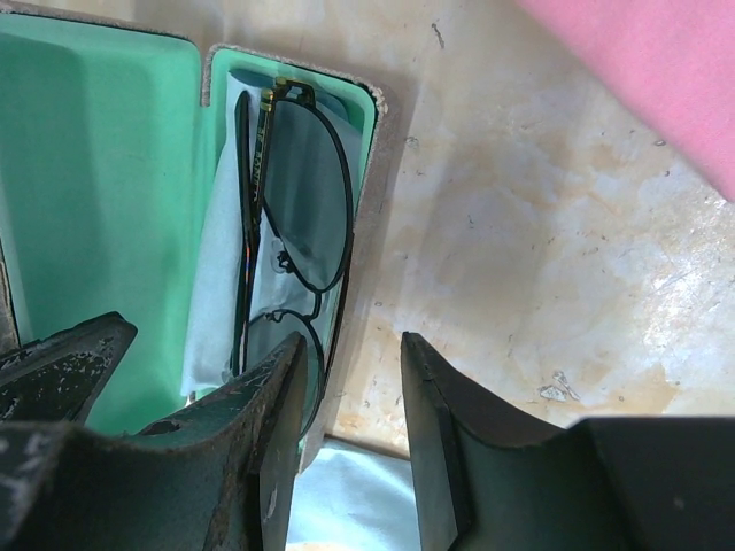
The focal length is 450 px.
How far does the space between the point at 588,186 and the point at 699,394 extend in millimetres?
71

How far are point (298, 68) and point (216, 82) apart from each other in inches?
1.23

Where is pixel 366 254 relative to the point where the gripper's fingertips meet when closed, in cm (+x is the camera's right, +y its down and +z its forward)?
(0.3, -2.9, 1.1)

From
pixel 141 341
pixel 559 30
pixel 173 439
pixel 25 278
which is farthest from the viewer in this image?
pixel 141 341

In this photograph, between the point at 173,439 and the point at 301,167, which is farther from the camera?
the point at 301,167

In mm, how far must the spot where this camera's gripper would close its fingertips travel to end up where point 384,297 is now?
24

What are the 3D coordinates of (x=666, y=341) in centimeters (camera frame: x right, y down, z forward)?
(8.8, 1.8, 13.2)

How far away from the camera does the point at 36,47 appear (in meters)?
0.111

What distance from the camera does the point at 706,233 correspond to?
11.8 cm

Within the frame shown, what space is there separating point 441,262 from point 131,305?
0.396 feet

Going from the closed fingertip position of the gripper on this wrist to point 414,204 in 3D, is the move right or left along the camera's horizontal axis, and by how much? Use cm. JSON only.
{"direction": "right", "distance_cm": 1.9}

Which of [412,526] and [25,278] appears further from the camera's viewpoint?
[412,526]

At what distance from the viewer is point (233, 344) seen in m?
0.176

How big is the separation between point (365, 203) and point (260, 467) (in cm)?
8.5

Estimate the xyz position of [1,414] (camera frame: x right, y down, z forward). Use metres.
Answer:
(-0.099, 0.037, 0.120)

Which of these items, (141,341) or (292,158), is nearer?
(292,158)

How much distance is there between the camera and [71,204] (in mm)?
136

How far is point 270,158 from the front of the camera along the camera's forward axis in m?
0.145

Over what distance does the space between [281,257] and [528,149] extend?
0.090 meters

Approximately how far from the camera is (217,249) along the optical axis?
0.514 ft

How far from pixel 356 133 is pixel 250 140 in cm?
3.3

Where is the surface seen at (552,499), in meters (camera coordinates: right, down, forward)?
(0.018, 0.021, 0.042)

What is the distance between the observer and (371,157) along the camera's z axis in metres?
0.130

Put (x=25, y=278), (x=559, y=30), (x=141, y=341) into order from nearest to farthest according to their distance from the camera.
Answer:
(x=559, y=30)
(x=25, y=278)
(x=141, y=341)

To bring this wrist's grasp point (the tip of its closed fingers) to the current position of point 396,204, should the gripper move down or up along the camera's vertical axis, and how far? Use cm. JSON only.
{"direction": "up", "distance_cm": 4.5}

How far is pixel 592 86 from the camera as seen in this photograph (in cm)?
11.8

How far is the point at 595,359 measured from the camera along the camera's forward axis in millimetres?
142
